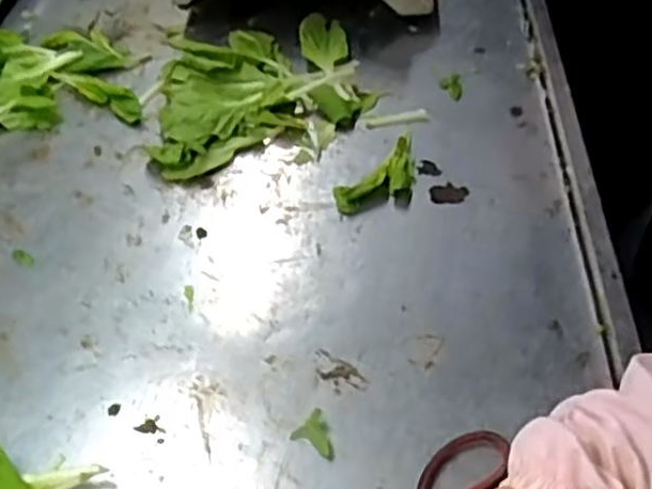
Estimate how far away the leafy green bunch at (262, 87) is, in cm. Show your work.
Endpoints: (149, 147), (374, 105)
Real size ≈ 26.2 cm
Size in the image = √((374 − 149)² + (147 − 105)²) = 229 px
Focal length ≈ 740 px
Distance from the camera = focal length × real size ÷ size in the image = 740 × 26.2 ÷ 229 = 84.7 cm
